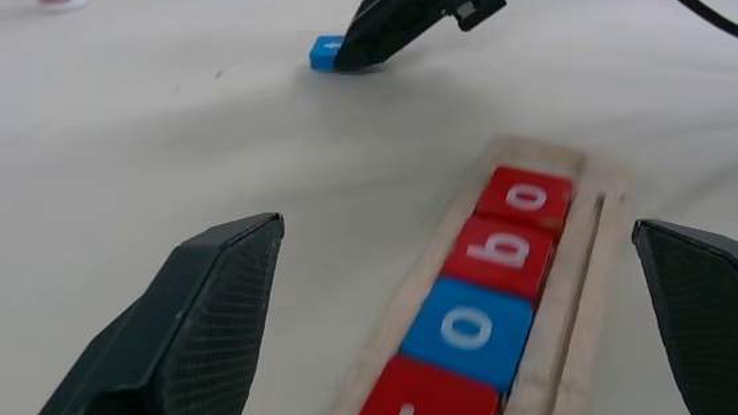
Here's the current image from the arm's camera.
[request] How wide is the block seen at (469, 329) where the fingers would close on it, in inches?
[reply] 1.2 inches
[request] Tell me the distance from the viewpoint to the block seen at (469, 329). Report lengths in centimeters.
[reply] 14.2 centimeters
